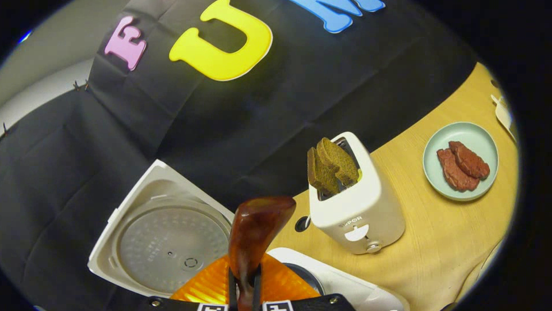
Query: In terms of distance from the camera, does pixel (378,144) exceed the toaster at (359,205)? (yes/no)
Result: yes
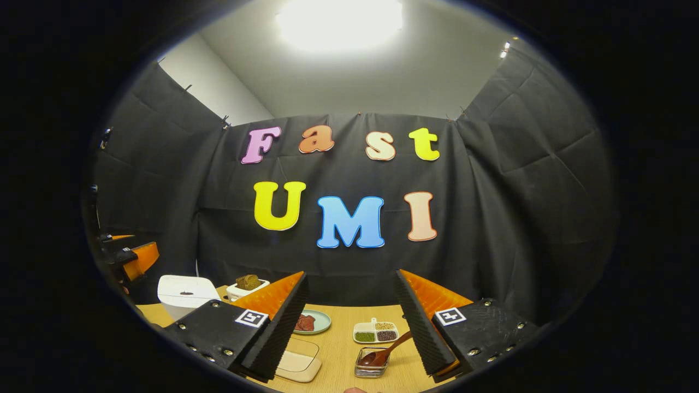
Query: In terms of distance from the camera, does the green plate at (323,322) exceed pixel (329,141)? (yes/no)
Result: no
